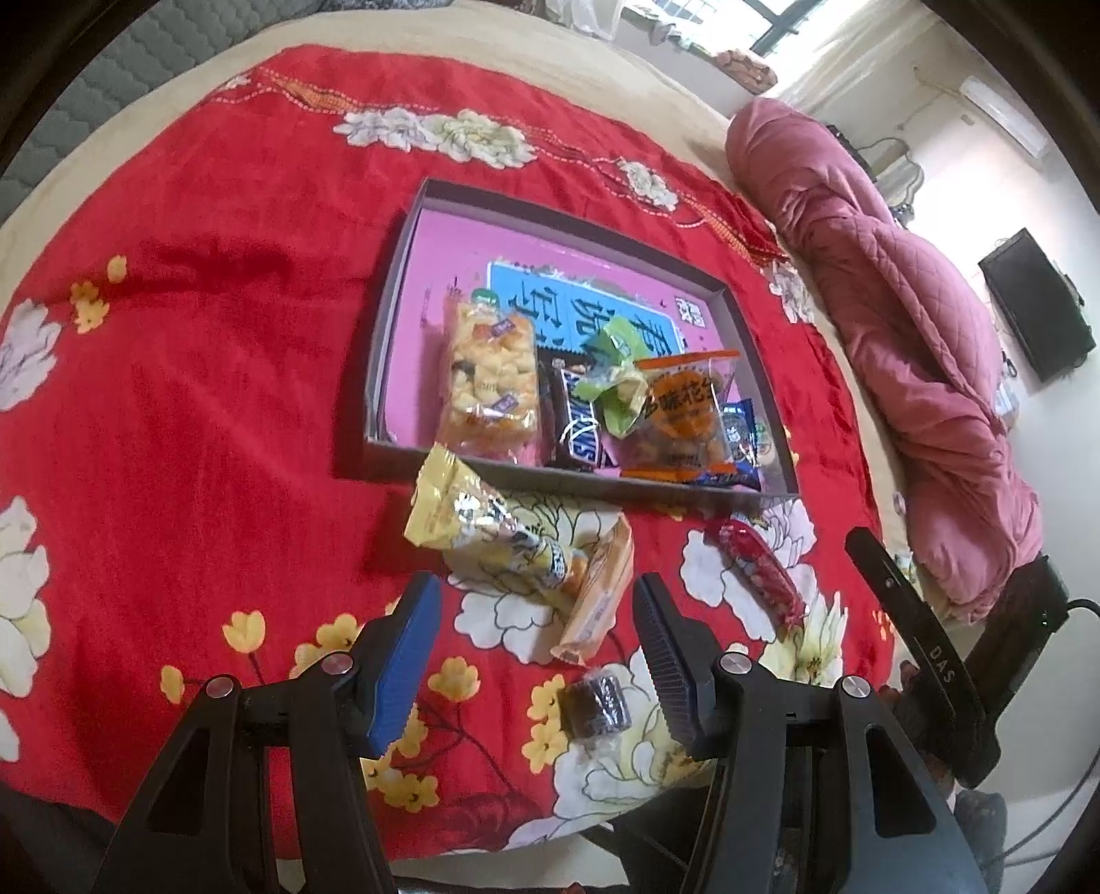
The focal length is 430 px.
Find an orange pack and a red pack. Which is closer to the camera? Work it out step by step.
Orange pack: at (599, 599), depth ≈ 19.3 cm
Red pack: at (757, 571), depth ≈ 26.1 cm
Compare the depths: 19.3 < 26.1
Closer: orange pack
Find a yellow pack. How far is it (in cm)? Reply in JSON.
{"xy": [482, 544], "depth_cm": 16.8}
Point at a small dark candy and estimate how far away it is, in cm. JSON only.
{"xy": [597, 703], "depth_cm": 17.7}
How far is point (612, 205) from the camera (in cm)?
37.4
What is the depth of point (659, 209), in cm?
42.0
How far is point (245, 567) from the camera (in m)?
0.143
